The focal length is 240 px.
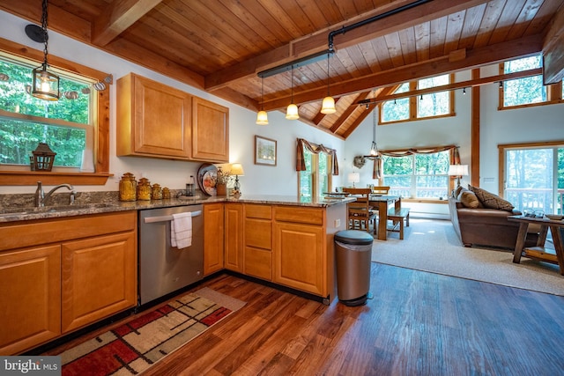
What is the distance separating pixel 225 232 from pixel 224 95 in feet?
7.33

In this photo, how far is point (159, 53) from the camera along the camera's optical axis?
9.20 ft

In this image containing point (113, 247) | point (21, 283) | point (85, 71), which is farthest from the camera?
point (85, 71)

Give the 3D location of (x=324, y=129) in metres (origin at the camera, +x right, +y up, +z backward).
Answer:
(1.26, 1.75, -6.98)

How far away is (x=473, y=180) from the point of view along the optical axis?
6.50 metres

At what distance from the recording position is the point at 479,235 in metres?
3.85

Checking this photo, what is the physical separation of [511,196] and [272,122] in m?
6.52

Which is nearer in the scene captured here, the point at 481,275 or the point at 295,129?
the point at 481,275

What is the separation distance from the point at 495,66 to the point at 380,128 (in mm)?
3095

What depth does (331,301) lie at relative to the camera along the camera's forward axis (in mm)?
2227

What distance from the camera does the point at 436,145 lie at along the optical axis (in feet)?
22.7

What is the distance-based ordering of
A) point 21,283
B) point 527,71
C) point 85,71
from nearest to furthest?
point 21,283 < point 85,71 < point 527,71

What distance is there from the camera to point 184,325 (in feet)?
6.09

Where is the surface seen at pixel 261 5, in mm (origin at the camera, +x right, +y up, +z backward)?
(-186, 1641, -2123)

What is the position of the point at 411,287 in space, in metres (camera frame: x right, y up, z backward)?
(1.38, -1.06, -2.52)

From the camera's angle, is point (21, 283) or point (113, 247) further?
point (113, 247)

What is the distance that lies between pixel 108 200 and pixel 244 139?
230 centimetres

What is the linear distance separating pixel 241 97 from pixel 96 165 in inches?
98.7

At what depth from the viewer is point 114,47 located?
244 cm

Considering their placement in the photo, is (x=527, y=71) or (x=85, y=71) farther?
(x=527, y=71)

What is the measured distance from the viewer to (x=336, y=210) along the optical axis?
232cm

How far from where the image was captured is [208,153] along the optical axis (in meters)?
3.04

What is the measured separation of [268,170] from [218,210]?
217cm
